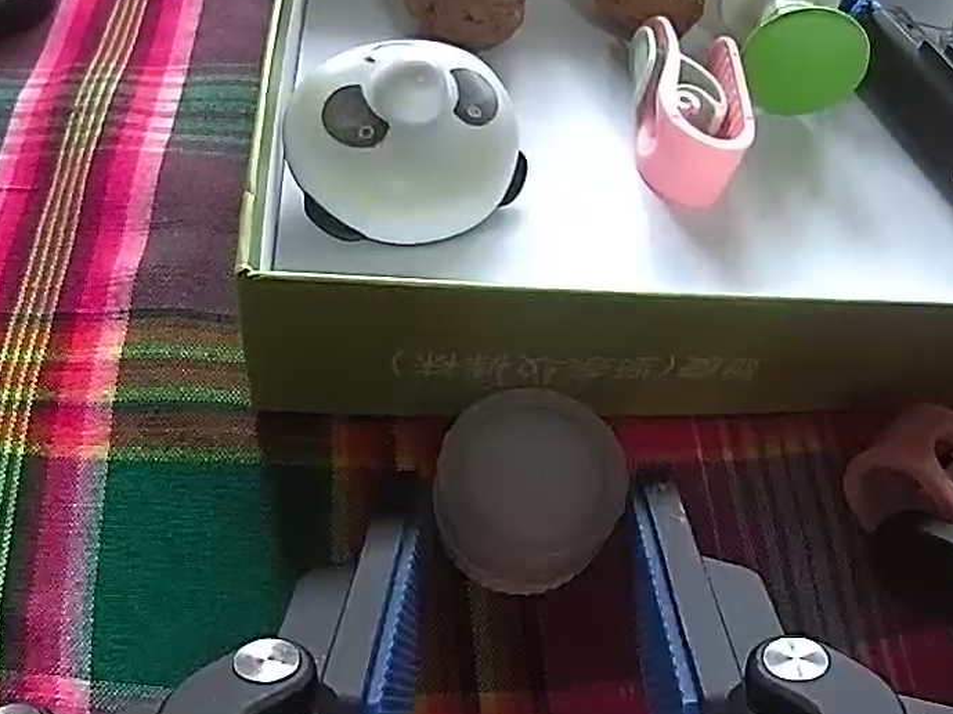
> Width of the frosted round cap seen at <529, 479> greater than 1 cm?
Yep
> Find the depth of the frosted round cap seen at <529, 479>. Use centimetres.
11.6 cm
